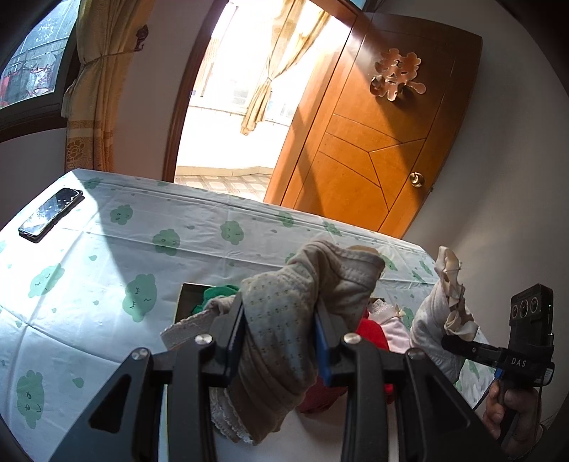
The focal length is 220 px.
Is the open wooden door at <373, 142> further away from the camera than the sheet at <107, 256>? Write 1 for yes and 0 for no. 1
